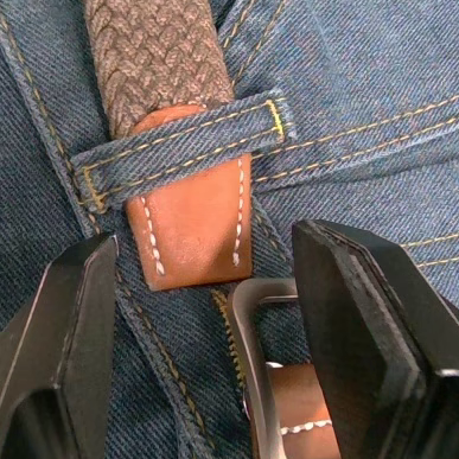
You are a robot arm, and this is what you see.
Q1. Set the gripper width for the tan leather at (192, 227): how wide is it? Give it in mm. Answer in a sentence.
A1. Measured across, the tan leather at (192, 227) comes to 25 mm.

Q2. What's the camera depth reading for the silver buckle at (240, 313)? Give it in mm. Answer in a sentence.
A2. From the viewpoint of this photo, the silver buckle at (240, 313) is 90 mm away.

